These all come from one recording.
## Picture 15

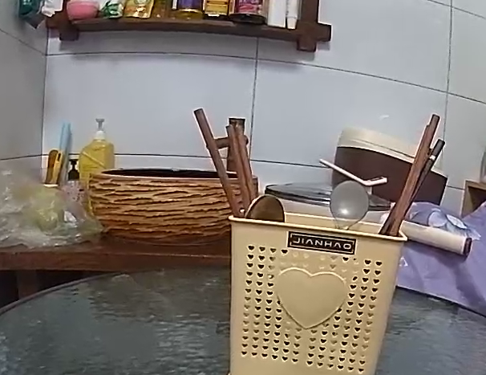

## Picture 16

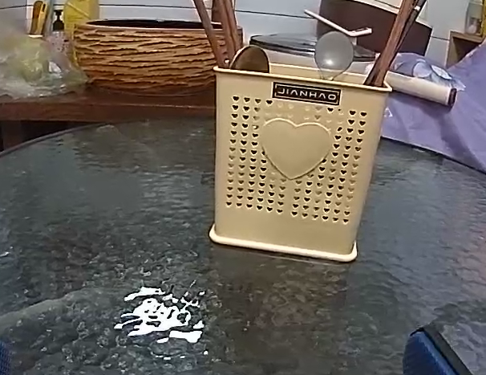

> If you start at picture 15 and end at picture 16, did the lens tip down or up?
Down
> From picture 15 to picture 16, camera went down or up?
Down
